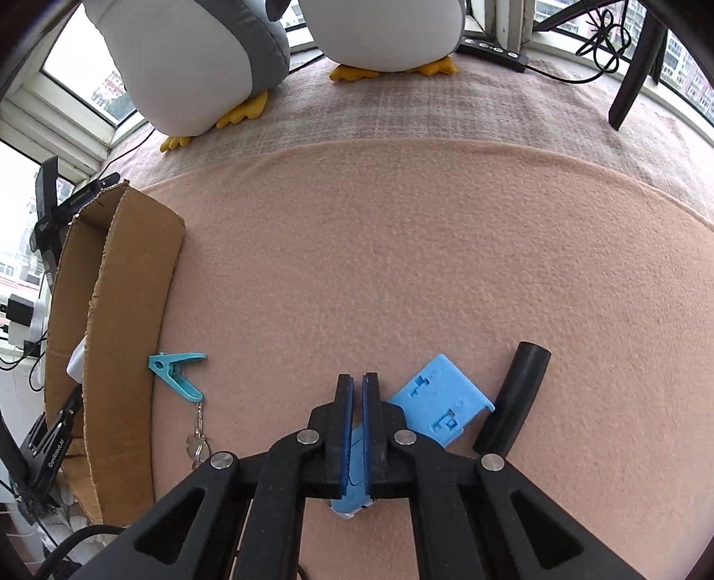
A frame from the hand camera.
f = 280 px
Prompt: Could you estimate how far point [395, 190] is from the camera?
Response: About 15 centimeters

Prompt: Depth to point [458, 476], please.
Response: About 6 centimeters

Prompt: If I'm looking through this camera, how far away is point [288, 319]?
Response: About 14 centimeters

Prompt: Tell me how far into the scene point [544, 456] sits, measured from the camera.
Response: About 9 centimeters

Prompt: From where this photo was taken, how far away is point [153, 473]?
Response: About 14 centimeters

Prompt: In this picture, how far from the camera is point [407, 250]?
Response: About 14 centimeters

